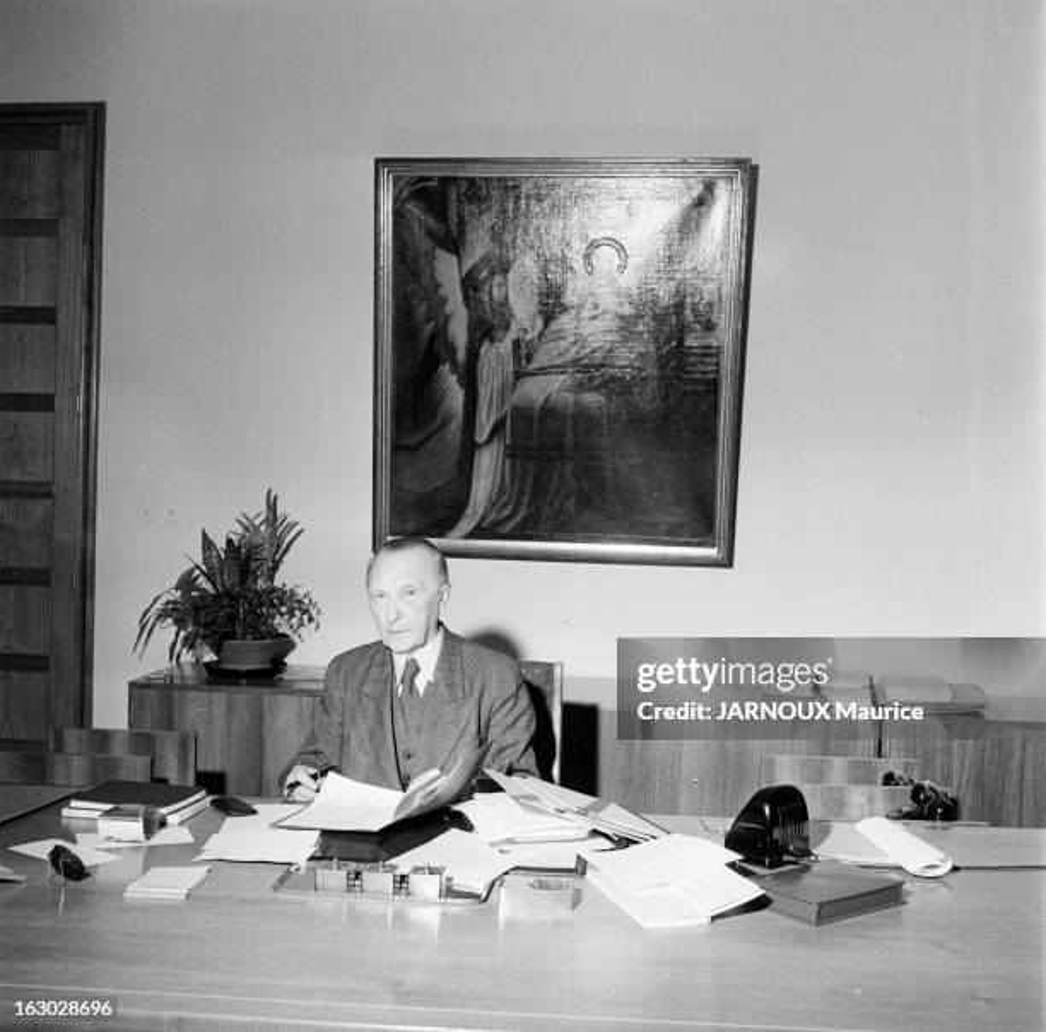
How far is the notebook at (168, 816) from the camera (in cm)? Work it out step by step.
Edges: (61, 812), (207, 806)
True span across the line of sight ≈ 30.4 cm
Span in the image = √((207 - 61)² + (812 - 806)²) = 146 px
Focal length ≈ 1220 px
Distance from the camera = focal length · true span / span in the image = 1220 · 30.4 / 146 = 254.0 cm
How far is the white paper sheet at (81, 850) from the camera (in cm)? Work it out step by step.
Edges: (13, 846), (119, 860)
True span across the line of sight ≈ 20.2 cm
Span in the image = √((119 - 13)² + (860 - 846)²) = 107 px
Distance from the camera = focal length · true span / span in the image = 1220 · 20.2 / 107 = 230.3 cm
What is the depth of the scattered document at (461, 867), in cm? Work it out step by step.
Edges: (394, 858), (487, 893)
True span across the line of sight ≈ 17.9 cm
Span in the image = √((487 - 394)² + (893 - 858)²) = 99 px
Distance from the camera = focal length · true span / span in the image = 1220 · 17.9 / 99 = 220.6 cm
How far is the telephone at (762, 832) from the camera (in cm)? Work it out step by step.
Edges: (724, 836), (810, 836)
True span across the line of sight ≈ 15.8 cm
Span in the image = 810 - 724 = 86 px
Distance from the camera = focal length · true span / span in the image = 1220 · 15.8 / 86 = 224.1 cm
